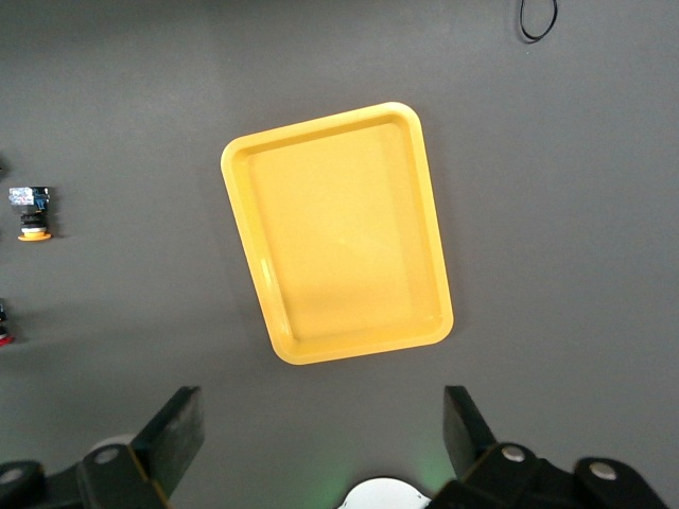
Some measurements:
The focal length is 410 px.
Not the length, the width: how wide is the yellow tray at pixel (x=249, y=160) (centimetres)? The physical width of the yellow tray at pixel (x=249, y=160) comes out to 26.5 centimetres.
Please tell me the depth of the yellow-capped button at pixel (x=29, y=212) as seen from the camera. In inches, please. The camera sees the yellow-capped button at pixel (x=29, y=212) at a depth of 23.3 inches.
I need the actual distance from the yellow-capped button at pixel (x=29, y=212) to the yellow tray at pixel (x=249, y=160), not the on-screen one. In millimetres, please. The distance of the yellow-capped button at pixel (x=29, y=212) from the yellow tray at pixel (x=249, y=160) is about 337 millimetres.
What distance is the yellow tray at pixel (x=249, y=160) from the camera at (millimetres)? The range from the camera to the yellow tray at pixel (x=249, y=160) is 564 millimetres.
